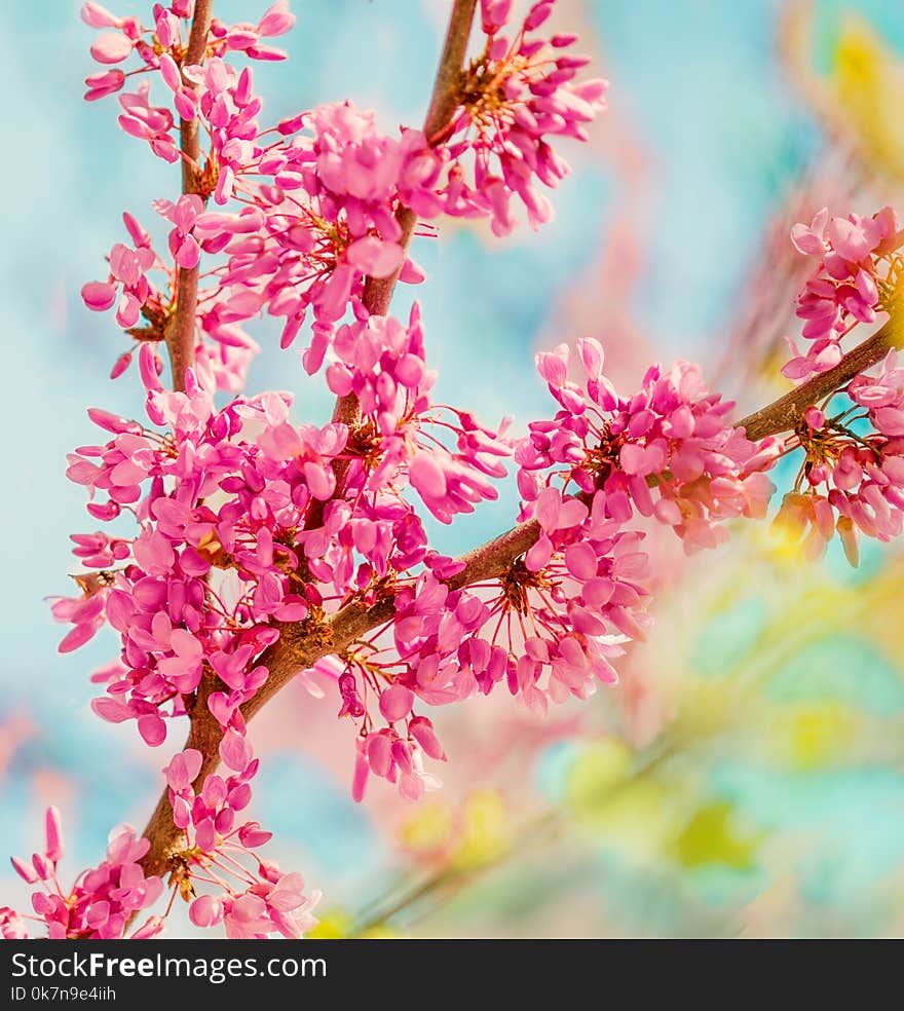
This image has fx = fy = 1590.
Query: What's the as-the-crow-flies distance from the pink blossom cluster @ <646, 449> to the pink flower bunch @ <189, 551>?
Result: 107 mm
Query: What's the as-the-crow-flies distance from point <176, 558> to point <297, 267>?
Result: 73 mm
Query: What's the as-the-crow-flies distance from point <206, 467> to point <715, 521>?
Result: 115 mm
